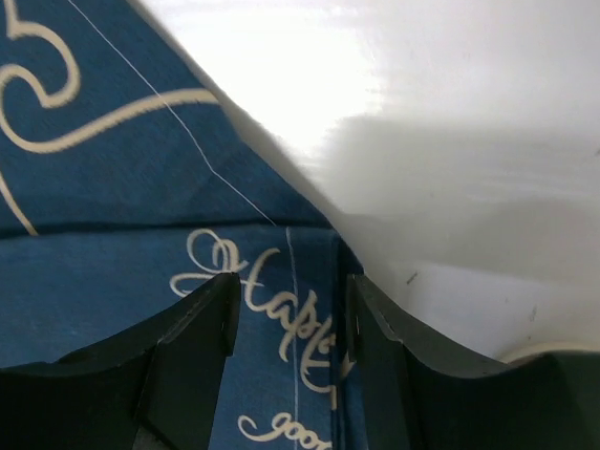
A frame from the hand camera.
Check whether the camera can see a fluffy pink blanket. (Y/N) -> N
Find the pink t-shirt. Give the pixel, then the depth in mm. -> Not in view
At which pixel can you see a navy cloth, and how far away, in mm? -> [88, 286], 191 mm
